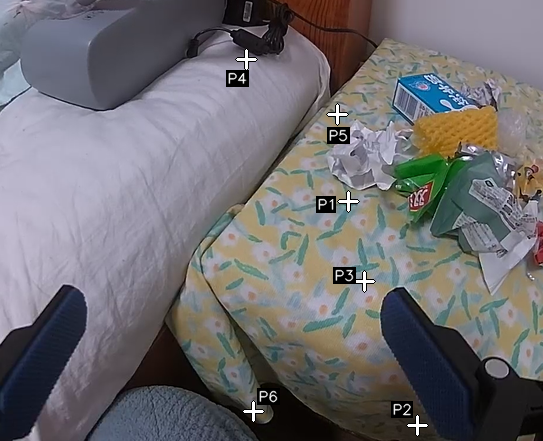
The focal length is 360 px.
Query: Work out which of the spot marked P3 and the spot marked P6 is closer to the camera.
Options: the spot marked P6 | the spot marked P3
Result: the spot marked P3
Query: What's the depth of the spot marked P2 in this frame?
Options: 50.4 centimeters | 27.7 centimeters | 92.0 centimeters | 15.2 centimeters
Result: 27.7 centimeters
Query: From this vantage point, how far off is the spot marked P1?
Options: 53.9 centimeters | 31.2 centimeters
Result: 31.2 centimeters
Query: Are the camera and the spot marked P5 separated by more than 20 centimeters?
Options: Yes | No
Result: Yes
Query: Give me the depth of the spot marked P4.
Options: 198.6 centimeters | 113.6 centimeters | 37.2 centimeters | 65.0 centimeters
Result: 37.2 centimeters
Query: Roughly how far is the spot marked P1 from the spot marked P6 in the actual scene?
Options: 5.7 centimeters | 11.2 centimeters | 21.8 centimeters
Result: 21.8 centimeters
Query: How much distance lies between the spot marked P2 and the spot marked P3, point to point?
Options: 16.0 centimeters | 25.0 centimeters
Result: 16.0 centimeters
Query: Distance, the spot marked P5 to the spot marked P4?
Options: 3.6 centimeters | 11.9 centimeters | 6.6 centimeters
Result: 11.9 centimeters
